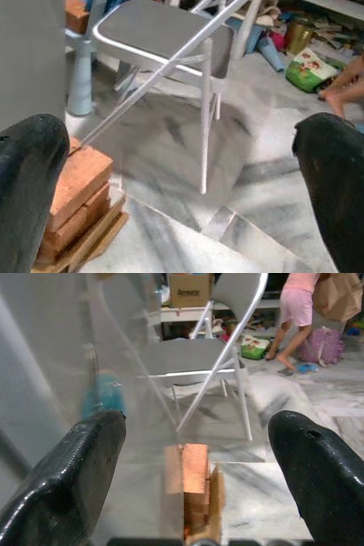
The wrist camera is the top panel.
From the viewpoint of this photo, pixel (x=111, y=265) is 91.1 cm away.
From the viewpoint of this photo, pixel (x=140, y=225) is 101.1 cm away.
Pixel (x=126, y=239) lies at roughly 97.1 cm from the camera.
